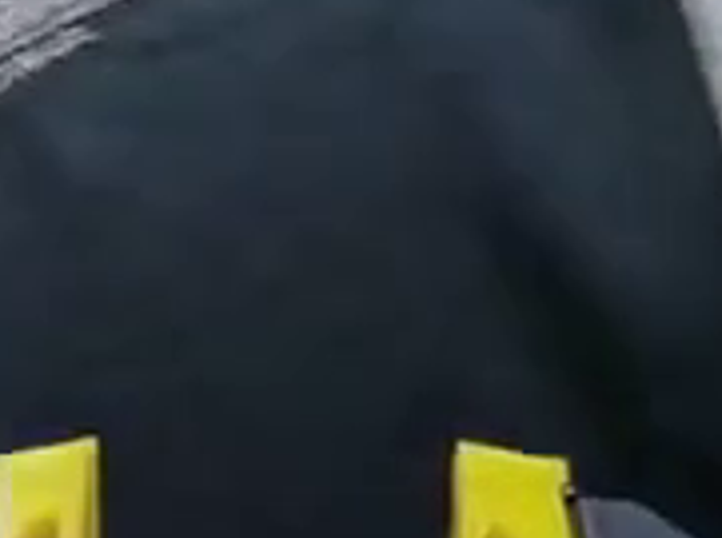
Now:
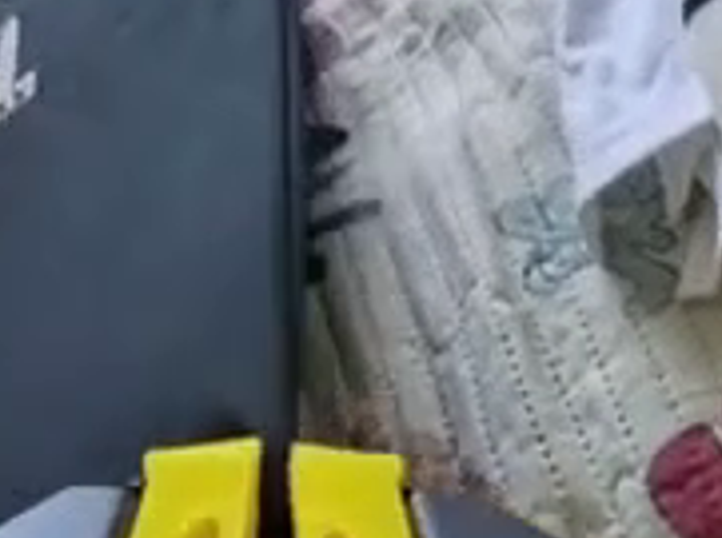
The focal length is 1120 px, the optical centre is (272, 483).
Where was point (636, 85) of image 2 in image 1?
out of view
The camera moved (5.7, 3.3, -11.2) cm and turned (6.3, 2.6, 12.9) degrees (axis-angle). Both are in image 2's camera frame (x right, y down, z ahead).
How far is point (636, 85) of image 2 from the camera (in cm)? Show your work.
Same point in image 1: out of view, so can't triangulate
Depth by eye ≈ 31.4 cm
